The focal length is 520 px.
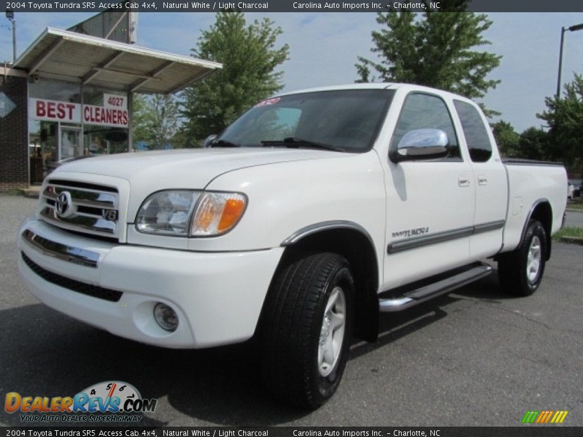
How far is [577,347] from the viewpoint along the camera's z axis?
388 cm

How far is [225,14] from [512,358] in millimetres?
19702

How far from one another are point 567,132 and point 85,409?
94.6 feet

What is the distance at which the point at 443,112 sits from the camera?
4178mm

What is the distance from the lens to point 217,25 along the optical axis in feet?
68.3

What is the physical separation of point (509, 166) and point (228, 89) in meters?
16.3

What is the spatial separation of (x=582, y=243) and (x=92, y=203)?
905 centimetres

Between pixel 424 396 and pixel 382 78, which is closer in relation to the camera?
pixel 424 396

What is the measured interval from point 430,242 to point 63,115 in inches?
557

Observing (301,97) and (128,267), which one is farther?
(301,97)

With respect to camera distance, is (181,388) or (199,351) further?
(199,351)

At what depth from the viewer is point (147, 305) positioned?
2.30 metres

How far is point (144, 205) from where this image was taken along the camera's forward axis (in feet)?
7.94

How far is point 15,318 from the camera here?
12.9 ft

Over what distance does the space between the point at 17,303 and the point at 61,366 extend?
1508 millimetres

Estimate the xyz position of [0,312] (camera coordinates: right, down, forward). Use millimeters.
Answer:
(-2277, 737, 4071)

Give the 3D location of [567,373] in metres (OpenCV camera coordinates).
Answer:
(1.81, 1.01, 3.41)

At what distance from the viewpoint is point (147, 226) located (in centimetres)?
240

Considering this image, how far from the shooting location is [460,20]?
1817 cm

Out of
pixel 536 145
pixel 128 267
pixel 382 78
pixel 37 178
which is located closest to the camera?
pixel 128 267

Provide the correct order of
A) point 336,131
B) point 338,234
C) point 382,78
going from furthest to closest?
point 382,78 → point 336,131 → point 338,234

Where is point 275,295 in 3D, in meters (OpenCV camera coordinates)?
(-0.07, 0.37, 2.49)

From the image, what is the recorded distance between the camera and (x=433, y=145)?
3.26 m
